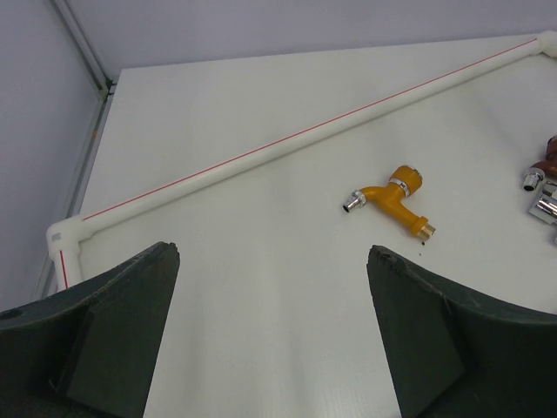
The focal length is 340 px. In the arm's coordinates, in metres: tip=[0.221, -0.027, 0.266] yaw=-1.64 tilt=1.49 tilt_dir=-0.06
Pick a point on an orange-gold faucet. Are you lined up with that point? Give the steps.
Orange-gold faucet: at (405, 180)
Going straight down, the gripper lands at: (286, 367)
Error right in the picture ≈ 0.159 m
Error up in the picture ≈ 0.218 m
Picture right, in the arm's axes = (cos(yaw), sin(yaw)) = (cos(-1.64), sin(-1.64)) = (-0.069, -0.998)
Picture up, in the arm's axes = (-sin(yaw), cos(yaw)) = (0.998, -0.069)
Move = error right × picture right + error up × picture up = 0.159 × (-0.069, -0.998) + 0.218 × (0.998, -0.069) = (0.207, -0.174) m
Goal = tip + move = (0.221, -0.027) + (0.207, -0.174) = (0.428, -0.201) m
Distance to move = √(0.207² + (-0.174)²) = 0.270 m
Lined up (within 0.02 m)? 0.270 ≥ 0.02, so no
